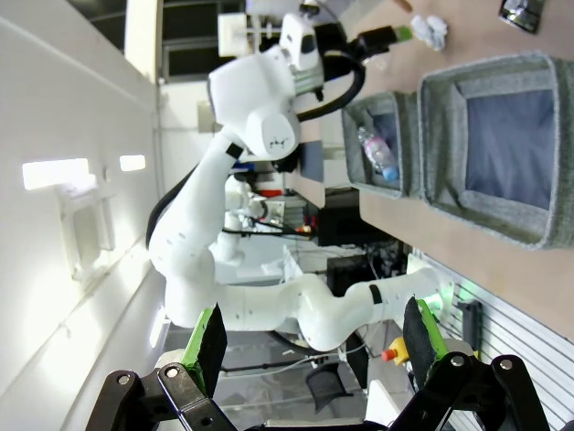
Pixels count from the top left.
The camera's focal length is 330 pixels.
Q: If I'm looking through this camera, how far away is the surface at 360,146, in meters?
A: 0.870 m or so.
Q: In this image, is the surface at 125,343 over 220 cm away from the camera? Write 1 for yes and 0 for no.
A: 1
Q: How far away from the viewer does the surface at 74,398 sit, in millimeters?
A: Roughly 1777 mm.
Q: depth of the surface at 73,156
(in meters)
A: Somewhere near 2.346 m.
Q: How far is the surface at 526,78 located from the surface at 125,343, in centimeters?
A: roughly 354.2 cm
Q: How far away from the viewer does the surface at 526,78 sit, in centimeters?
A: Around 33.9 cm.
